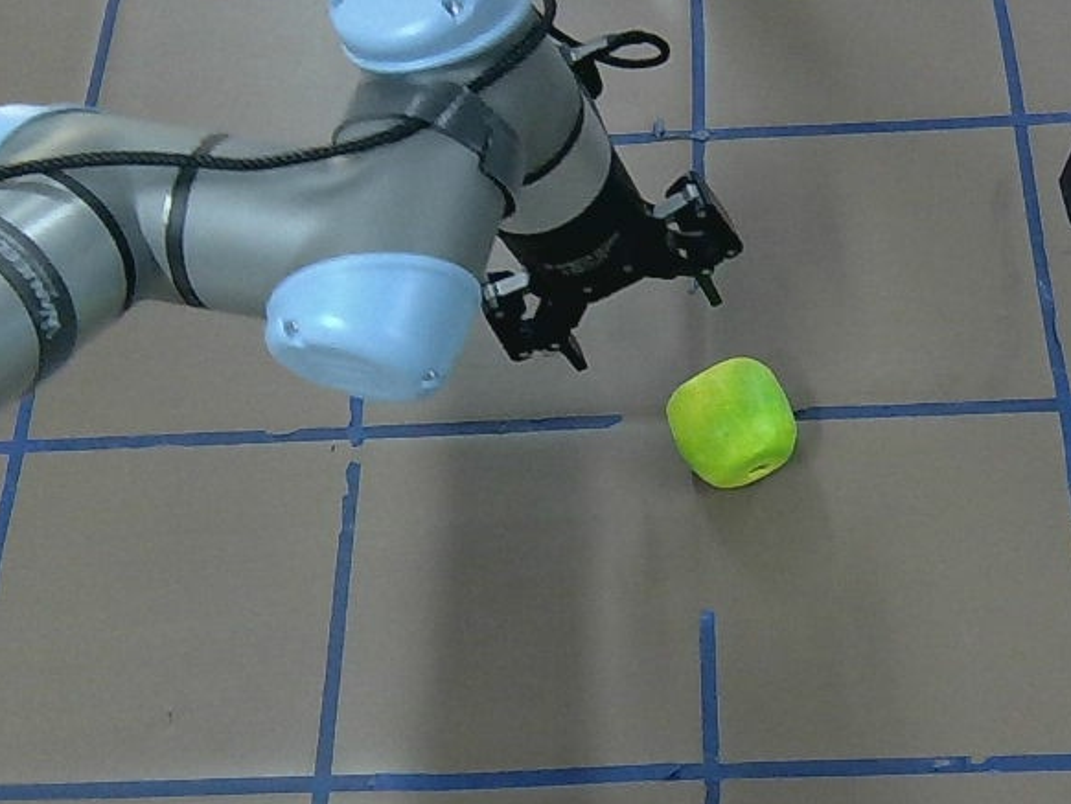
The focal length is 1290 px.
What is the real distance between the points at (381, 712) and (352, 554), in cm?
11.3
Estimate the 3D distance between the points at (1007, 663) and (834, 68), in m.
0.477
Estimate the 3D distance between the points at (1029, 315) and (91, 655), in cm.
67.2
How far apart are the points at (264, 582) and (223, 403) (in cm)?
13.8
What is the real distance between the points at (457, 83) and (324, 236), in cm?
8.2
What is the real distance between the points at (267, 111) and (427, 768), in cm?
54.0
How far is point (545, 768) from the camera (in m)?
0.791
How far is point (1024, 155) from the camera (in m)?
0.956
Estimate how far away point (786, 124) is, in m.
0.984
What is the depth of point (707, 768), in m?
0.787
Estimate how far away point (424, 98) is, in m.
0.507
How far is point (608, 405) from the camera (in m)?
0.896
